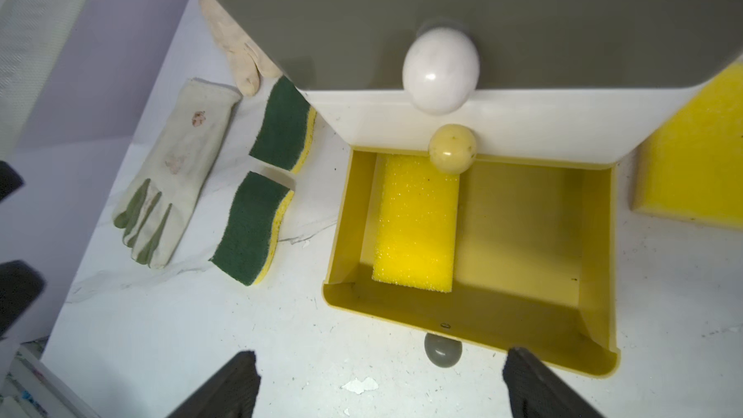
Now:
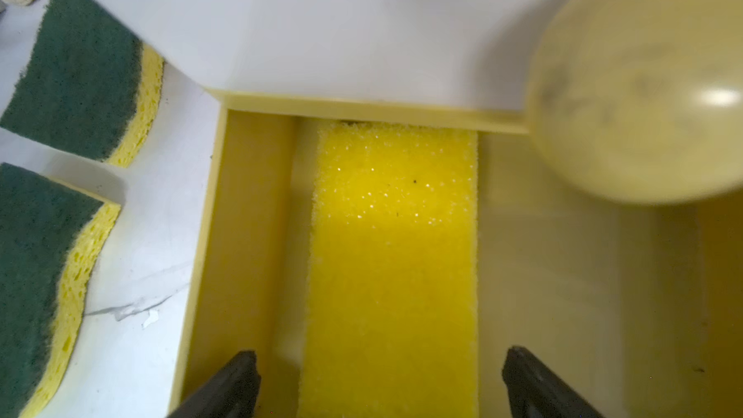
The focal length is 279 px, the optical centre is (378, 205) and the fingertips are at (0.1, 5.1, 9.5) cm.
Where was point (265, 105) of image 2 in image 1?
[367, 150]
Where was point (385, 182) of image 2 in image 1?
[414, 179]
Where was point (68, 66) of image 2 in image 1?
[278, 128]
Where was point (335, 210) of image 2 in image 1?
[392, 192]
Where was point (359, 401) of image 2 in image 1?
[399, 273]
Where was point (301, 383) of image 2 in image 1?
[374, 265]
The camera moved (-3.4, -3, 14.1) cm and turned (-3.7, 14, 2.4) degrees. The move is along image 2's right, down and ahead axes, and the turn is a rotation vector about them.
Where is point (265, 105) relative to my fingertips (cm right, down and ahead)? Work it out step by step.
Match in image 1: (367, 150)
Lens distortion: small
Corrected for the turn = (367, 150) rotated by (3.7, -14, -2.4) degrees = (293, 130)
Disparity in x = 293 - 265 = 28 px
Pixels from centre = 293 - 378 = -85 px
Depth = (focal length * move right - pixels from centre * move ahead) / disparity = (279 * (-3.4) - (-85) * 14.1) / 28 = (-948.6 - (-1198.5)) / 28 = 249.9 / 28 = 8.9 cm
Right of the camera ≈ -3.6 cm
Down from the camera ≈ -3.0 cm
From the fingertips = (right, down, depth) - fingertips = (-3.6, -3.0, 8.9) - (0.1, 5.1, 9.5) = (-3.7, -8.1, -0.6) cm
Between the fingers? no
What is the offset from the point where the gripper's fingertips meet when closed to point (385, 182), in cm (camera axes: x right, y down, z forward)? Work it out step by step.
Match in image 1: (414, 179)
Lens distortion: small
Corrected for the turn = (414, 179) rotated by (3.7, -14, -2.4) degrees = (344, 161)
Disparity in x = 344 - 385 = -41 px
Pixels from centre = 344 - 378 = -34 px
Depth = (focal length * move right - pixels from centre * move ahead) / disparity = (279 * (-3.4) - (-34) * 14.1) / (-41) = (-948.6 - (-479.4)) / (-41) = -469.2 / (-41) = 11.4 cm
Right of the camera = (x - centre x) * depth / focal length = (385 - 378) * 11.4 / 279 = 0.3 cm
Down from the camera = (y - centre y) * depth / focal length = (182 - 205) * 11.4 / 279 = -0.9 cm
From the fingertips = (right, down, depth) - fingertips = (0.3, -0.9, 11.4) - (0.1, 5.1, 9.5) = (0.2, -6.0, 1.9) cm
Between the fingers? no
